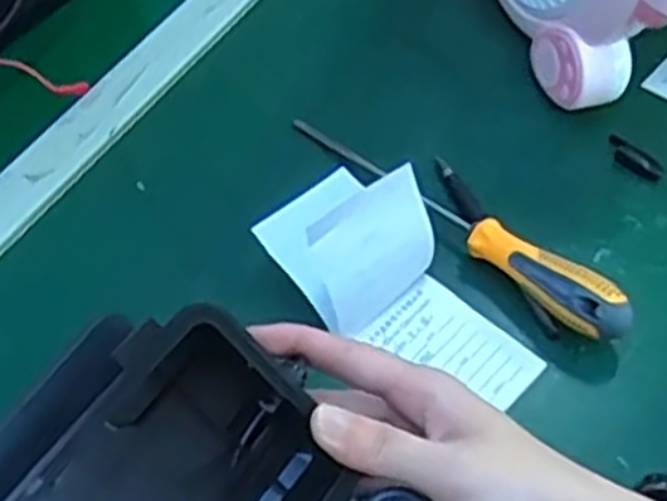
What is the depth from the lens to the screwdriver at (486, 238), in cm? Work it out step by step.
Edge pixels: (298, 120), (606, 338)
Real size parallel to the image plane ≈ 21.7 cm
Size in pixels = √((606 − 298)² + (338 − 120)²) = 377 px
Focal length ≈ 930 px
Distance from the camera = focal length × real size / size in pixels = 930 × 21.7 / 377 = 53.5 cm
